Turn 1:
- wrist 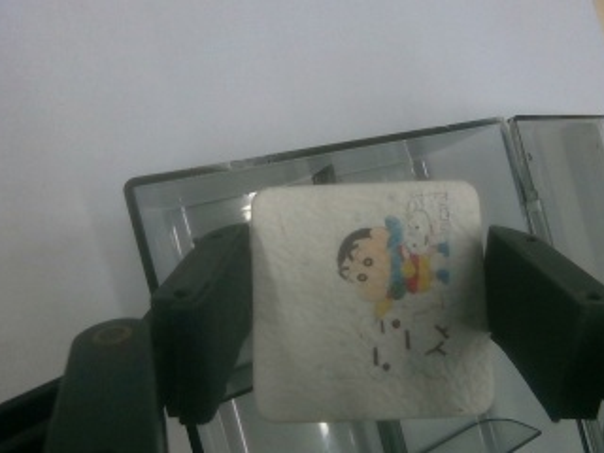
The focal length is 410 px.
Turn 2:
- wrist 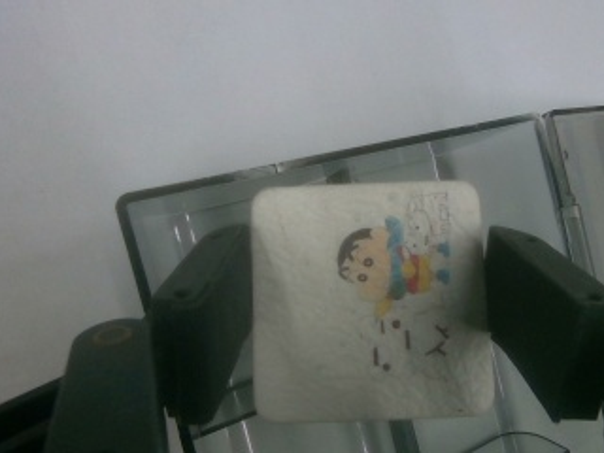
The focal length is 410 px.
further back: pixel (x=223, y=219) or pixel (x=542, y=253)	Pixel (x=223, y=219)
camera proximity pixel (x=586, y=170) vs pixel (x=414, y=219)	Pixel (x=414, y=219)
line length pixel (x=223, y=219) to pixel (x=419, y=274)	74 millimeters
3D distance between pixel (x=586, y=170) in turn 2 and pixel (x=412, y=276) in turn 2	151 millimeters
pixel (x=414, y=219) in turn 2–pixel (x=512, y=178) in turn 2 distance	100 millimeters
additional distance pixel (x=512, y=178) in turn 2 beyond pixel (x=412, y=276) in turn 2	77 millimeters
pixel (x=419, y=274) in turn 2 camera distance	85 millimeters
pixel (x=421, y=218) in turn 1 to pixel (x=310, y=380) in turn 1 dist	41 millimeters
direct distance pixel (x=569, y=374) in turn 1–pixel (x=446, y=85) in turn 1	156 millimeters
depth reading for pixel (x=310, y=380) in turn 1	85 millimeters
